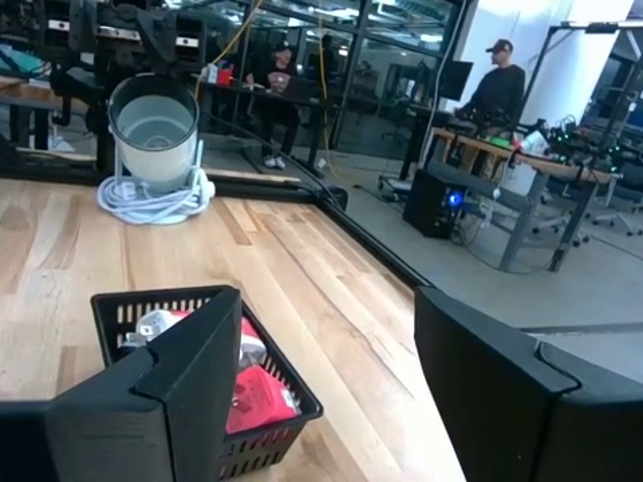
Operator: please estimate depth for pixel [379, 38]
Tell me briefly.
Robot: Around 4060 millimeters.
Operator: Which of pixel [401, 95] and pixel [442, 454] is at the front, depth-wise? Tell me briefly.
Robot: Pixel [442, 454] is nearer the lens.
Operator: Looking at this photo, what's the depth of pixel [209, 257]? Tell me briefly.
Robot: Approximately 537 millimeters.
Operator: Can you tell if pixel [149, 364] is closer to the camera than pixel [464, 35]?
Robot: Yes.
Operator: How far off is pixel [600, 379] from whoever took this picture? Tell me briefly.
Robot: Its depth is about 63 millimeters.
